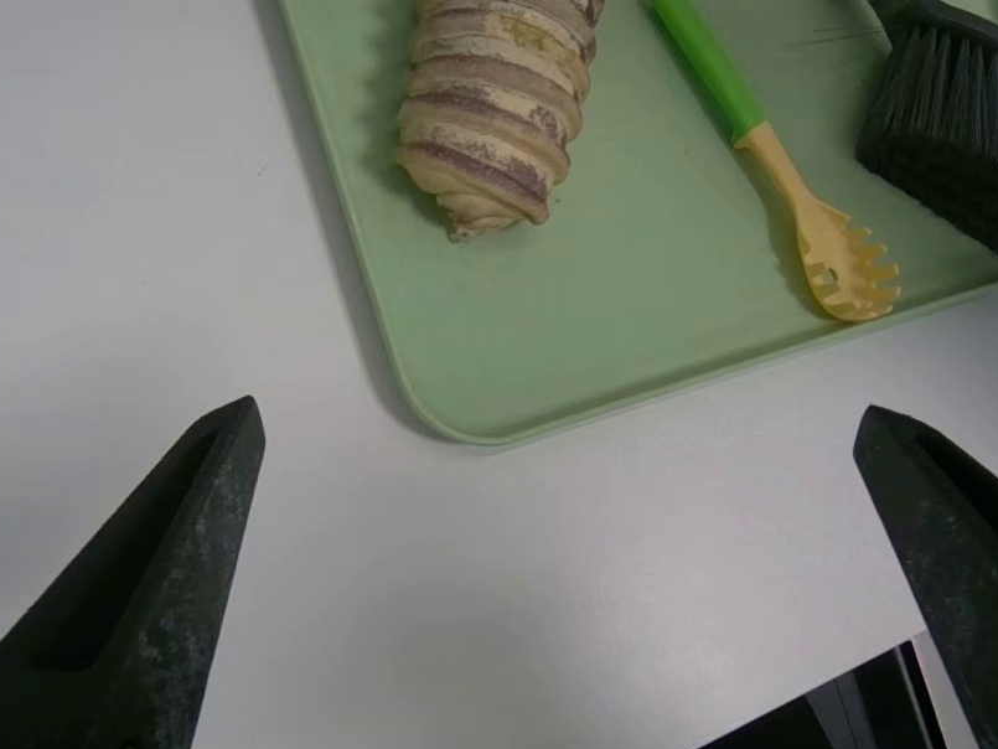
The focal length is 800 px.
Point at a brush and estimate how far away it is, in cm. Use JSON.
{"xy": [988, 132], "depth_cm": 34.6}
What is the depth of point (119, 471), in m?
0.258
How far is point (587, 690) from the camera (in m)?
0.306
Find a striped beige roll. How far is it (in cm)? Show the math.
Pixel: (503, 51)
Endpoints: (406, 98), (580, 128)
Size in the image = sqrt((580 - 406)^2 + (128 - 98)^2) = 177 px
Actual size ≈ 6.3 cm
Depth = focal length * actual size / size in the image = 800 * 6.3 / 177 = 28.5 cm
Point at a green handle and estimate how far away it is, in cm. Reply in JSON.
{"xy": [746, 115], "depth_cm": 34.1}
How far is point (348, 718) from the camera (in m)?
0.275
